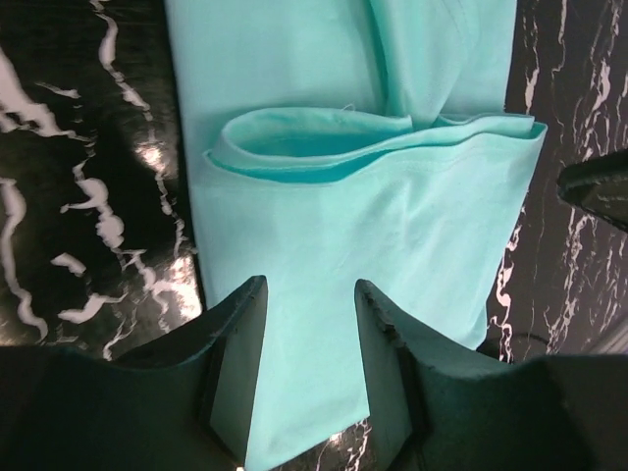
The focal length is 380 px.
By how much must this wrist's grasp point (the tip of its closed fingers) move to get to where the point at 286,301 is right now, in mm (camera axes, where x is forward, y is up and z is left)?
(44, -12, 13)

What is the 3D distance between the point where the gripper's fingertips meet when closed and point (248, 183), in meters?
0.052

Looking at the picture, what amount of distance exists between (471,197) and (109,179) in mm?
202

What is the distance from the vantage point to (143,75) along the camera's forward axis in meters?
0.143

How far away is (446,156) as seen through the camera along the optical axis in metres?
0.203

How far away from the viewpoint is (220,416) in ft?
0.276

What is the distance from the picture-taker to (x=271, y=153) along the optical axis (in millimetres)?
168

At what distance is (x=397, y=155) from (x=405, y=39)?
52mm

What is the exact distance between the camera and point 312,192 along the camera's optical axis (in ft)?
0.598

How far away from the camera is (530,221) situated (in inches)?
13.46

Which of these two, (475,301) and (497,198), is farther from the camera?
(475,301)

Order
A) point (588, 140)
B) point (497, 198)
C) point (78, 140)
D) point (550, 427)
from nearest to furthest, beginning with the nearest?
point (550, 427), point (78, 140), point (497, 198), point (588, 140)

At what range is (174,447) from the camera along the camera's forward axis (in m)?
0.065

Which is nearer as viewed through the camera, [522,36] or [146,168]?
[146,168]

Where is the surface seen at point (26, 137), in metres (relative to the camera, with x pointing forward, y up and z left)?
(0.129, 0.034, 0.098)

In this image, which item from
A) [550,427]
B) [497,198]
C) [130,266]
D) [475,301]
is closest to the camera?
[550,427]

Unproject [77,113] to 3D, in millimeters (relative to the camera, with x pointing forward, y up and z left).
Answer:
(135, 45, 85)

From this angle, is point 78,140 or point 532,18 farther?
point 532,18

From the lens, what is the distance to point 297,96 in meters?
0.169

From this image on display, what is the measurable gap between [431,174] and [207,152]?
0.394 ft

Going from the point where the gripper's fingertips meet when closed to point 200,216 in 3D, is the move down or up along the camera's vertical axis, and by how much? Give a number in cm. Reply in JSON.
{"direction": "up", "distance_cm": 2.9}

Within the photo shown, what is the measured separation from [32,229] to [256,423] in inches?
5.56

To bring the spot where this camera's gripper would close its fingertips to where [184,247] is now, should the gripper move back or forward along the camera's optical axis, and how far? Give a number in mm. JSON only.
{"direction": "forward", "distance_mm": 21}

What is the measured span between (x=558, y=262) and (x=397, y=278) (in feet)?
0.885

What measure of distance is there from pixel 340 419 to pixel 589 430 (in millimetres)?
230

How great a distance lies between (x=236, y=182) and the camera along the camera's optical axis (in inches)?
6.27

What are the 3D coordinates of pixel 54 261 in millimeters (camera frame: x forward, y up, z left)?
(143, -8, 99)
